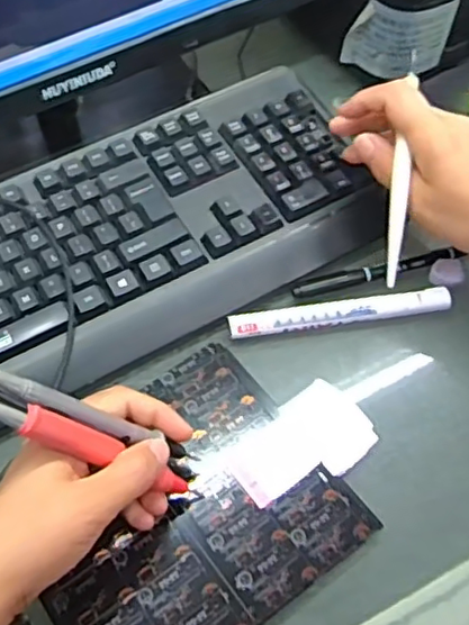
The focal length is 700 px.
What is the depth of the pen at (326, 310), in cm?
45.6
